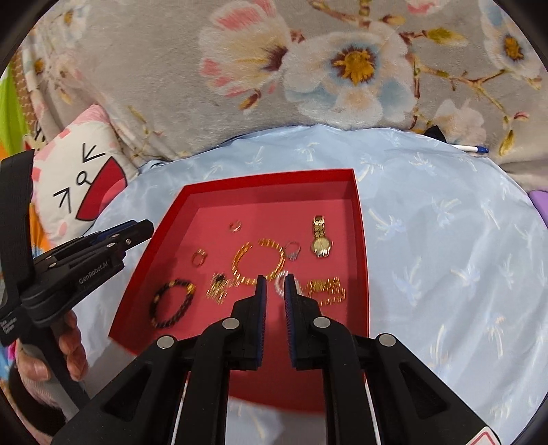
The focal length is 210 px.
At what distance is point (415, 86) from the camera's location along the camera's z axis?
0.224 metres

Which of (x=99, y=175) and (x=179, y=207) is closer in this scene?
(x=179, y=207)

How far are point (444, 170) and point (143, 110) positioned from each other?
59.9 centimetres

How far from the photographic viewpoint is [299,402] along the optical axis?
0.437 feet

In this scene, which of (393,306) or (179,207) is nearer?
(393,306)

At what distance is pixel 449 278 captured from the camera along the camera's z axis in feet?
0.536

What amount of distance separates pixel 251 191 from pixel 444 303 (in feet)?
0.890

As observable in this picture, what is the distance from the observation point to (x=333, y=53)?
8.83 inches

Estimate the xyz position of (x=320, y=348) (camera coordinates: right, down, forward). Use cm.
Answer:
(1.6, 4.1, 6.4)

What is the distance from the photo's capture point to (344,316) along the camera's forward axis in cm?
17.4

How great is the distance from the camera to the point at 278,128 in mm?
372

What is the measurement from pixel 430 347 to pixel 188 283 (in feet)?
0.879

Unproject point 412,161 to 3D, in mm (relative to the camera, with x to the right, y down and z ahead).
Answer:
(198, -100, 248)

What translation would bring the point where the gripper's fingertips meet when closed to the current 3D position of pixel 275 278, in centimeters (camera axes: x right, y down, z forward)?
(-0.1, 1.3, 8.3)

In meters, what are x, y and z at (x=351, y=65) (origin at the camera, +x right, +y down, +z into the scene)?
(0.116, -0.249, 0.234)

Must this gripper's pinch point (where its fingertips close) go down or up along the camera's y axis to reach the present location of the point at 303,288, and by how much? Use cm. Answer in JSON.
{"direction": "down", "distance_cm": 2.1}

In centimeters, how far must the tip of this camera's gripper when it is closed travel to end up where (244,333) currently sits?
5.5

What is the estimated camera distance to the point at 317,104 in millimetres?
319

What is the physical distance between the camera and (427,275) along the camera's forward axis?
17.6cm

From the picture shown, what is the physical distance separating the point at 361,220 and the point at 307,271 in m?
0.077

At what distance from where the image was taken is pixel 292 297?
0.307 feet

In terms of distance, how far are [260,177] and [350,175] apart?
0.367 ft

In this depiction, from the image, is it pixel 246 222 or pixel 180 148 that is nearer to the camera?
pixel 246 222

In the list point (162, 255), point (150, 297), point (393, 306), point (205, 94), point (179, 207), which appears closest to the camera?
point (393, 306)

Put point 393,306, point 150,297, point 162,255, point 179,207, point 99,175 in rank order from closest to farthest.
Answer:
1. point 393,306
2. point 150,297
3. point 162,255
4. point 179,207
5. point 99,175

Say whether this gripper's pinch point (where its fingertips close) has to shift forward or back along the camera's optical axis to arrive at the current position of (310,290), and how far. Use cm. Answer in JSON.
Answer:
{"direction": "forward", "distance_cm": 7.0}

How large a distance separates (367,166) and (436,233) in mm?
130
